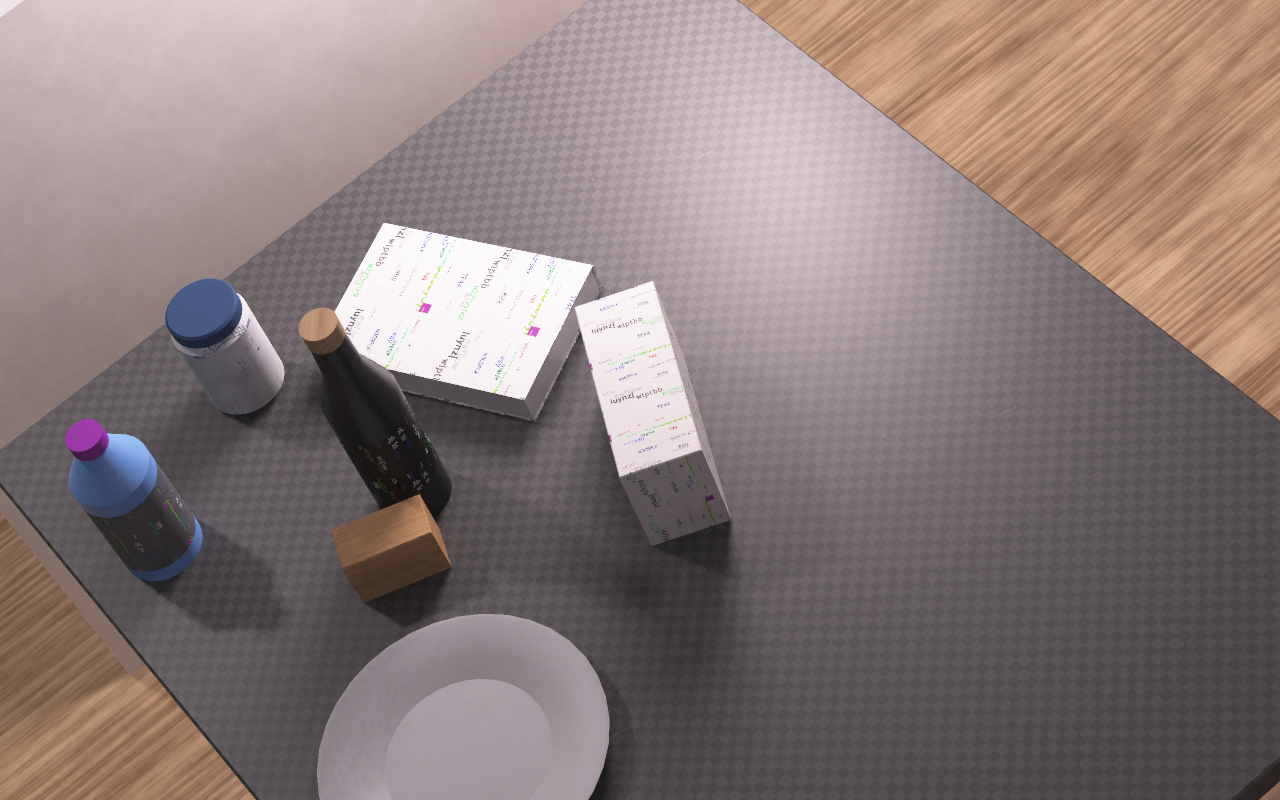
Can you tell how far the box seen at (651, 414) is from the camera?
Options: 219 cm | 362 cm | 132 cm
219 cm
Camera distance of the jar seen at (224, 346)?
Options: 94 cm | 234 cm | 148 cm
234 cm
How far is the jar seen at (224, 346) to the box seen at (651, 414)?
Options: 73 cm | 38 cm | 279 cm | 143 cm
38 cm
